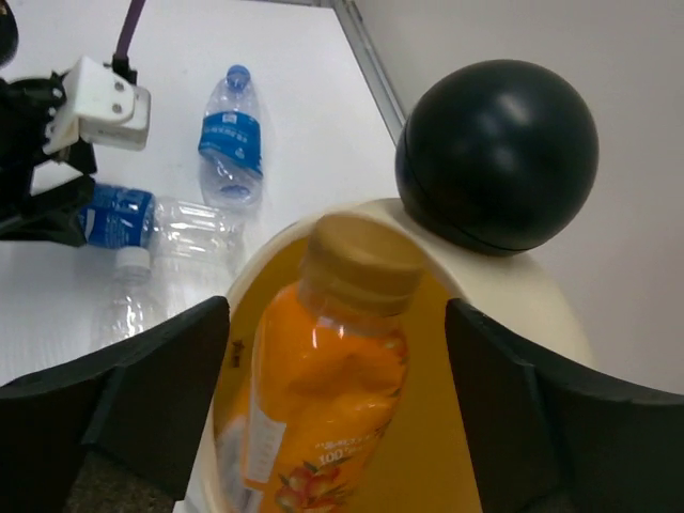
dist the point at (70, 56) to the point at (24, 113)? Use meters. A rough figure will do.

Around 0.30 metres

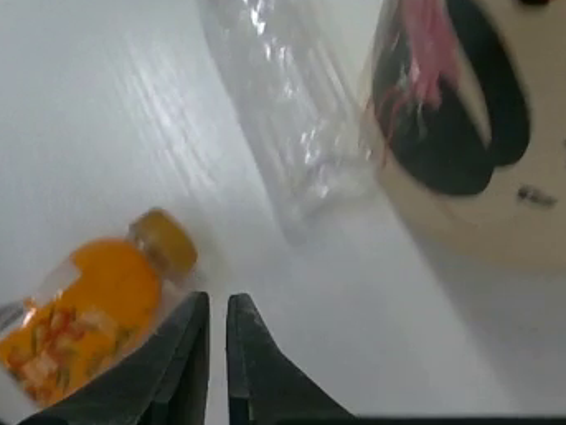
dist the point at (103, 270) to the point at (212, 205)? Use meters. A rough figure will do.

Around 0.09 metres

